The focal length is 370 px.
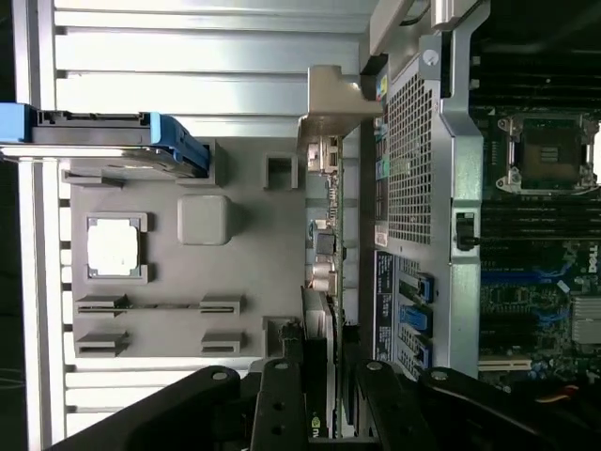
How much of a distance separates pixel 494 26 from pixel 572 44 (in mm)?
88

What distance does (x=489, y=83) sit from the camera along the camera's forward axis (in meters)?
0.339

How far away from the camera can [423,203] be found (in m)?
0.234

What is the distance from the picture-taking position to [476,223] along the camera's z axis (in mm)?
195

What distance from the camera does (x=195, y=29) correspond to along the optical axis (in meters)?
0.346

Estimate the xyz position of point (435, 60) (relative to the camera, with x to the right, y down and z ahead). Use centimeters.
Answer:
(7.6, -9.5, 20.5)

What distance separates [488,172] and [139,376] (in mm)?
390

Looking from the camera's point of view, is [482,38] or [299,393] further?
[482,38]

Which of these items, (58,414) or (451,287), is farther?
(58,414)

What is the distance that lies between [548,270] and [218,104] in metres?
0.355

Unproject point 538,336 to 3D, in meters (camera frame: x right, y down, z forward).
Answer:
(0.232, 0.104, 0.356)

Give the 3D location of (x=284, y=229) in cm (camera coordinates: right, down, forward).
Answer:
(-1.5, 0.0, 35.5)

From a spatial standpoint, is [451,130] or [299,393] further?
[451,130]

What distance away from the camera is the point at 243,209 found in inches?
13.88

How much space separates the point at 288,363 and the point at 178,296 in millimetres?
266

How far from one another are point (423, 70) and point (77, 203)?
317 millimetres

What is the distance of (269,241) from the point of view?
1.164 feet

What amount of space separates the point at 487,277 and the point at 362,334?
131mm

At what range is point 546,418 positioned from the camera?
8.1 centimetres

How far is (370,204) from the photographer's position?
0.344 meters

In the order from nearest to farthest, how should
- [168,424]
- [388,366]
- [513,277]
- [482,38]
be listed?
[168,424], [388,366], [482,38], [513,277]

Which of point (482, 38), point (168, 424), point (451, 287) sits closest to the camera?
point (168, 424)

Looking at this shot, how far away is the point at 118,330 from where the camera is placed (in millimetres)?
351
